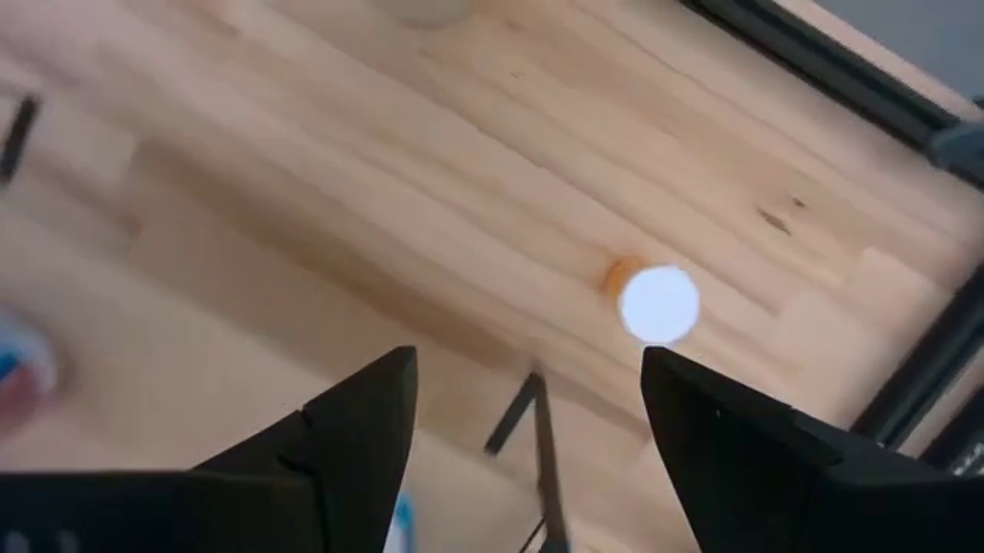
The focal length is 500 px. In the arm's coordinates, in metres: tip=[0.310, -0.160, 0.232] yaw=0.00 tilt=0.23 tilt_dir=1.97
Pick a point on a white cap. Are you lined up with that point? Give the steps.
White cap: pixel (661, 294)
Spot straight below the gripper: (534, 257)
Offset right in the image ≈ 0.072 m
Offset up in the image ≈ -0.014 m
Image right, in the arm's axes = (cos(yaw), sin(yaw)) = (cos(0.00), sin(0.00)) = (1.000, 0.000)
Image up, in the arm's axes = (-sin(yaw), cos(yaw)) = (0.000, 1.000)
Move = offset right * image right + offset up * image up = 0.072 * (1.000, 0.000) + (-0.014) * (0.000, 1.000) = (0.072, -0.014) m
Target = tip + move = (0.310, -0.160) + (0.072, -0.014) = (0.382, -0.174) m
Length of the move = sqrt(0.072^2 + (-0.014)^2) = 0.073 m
Lined up (within 0.02 m)? 0.073 >= 0.02, so no
